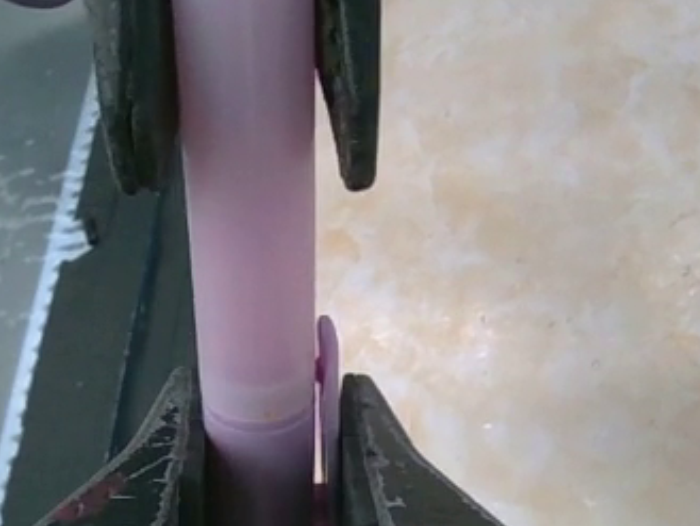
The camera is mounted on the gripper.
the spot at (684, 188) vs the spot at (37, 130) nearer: The spot at (684, 188).
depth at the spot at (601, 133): 14.5 inches.
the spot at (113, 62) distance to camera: 3.2 inches.
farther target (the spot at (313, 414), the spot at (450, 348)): The spot at (450, 348).
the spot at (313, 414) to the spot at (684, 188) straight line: 10.4 inches.
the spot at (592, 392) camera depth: 12.6 inches.
